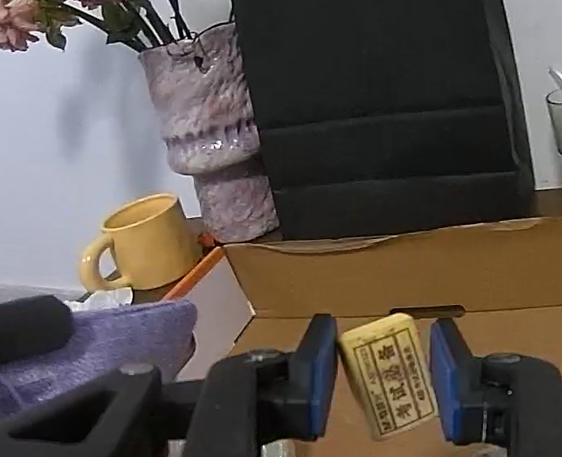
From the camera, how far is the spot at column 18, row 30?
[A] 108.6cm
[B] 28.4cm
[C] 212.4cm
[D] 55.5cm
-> [D] 55.5cm
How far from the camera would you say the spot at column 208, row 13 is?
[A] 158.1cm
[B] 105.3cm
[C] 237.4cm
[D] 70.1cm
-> [D] 70.1cm
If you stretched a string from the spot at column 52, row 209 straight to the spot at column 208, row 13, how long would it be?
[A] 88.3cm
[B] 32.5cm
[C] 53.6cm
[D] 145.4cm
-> [C] 53.6cm
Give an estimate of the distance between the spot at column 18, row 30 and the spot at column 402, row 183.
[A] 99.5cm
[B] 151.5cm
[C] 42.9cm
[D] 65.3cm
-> [C] 42.9cm
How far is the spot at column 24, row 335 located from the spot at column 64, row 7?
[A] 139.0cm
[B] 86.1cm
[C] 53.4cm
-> [C] 53.4cm
